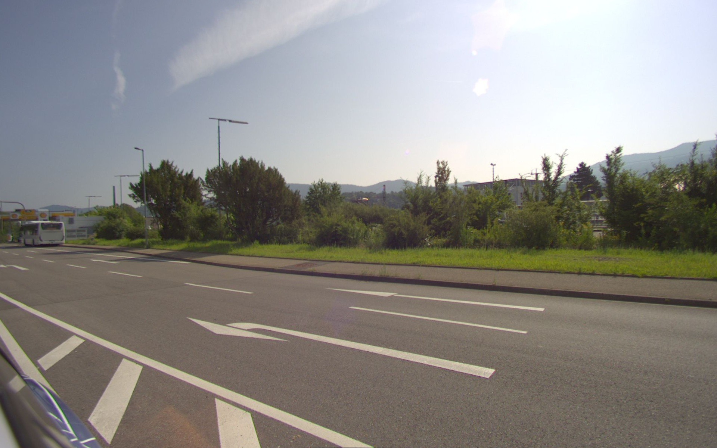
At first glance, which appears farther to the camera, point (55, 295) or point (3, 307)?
point (55, 295)

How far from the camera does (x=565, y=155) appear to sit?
18050 mm

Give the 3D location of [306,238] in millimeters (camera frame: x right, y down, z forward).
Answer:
(-2891, 955, 23308)

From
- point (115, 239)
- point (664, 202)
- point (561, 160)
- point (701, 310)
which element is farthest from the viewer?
point (115, 239)

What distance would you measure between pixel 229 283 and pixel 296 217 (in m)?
14.3

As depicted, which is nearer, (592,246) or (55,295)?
(55,295)

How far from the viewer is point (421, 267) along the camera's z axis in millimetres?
12006

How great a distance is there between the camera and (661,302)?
691cm

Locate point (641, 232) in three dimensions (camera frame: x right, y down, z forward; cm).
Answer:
(1110, 36, 1434)

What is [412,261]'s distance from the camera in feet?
41.9

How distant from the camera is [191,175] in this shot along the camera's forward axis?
35.2m

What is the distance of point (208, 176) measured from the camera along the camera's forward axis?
25247mm

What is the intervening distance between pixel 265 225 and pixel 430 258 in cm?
1491

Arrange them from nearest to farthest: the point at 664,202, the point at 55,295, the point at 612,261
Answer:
the point at 55,295 < the point at 612,261 < the point at 664,202

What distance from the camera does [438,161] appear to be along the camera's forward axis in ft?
67.6

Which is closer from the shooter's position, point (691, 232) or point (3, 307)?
point (3, 307)

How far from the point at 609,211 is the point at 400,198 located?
30.8 feet

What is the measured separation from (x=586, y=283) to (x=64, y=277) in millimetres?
16692

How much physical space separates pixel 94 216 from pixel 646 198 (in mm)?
91786

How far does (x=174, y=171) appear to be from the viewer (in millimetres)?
37206

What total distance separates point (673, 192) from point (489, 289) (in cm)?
1086

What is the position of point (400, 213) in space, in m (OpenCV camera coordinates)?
(2.67, -0.49, 21.13)

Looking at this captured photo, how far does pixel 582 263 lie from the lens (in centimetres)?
1046
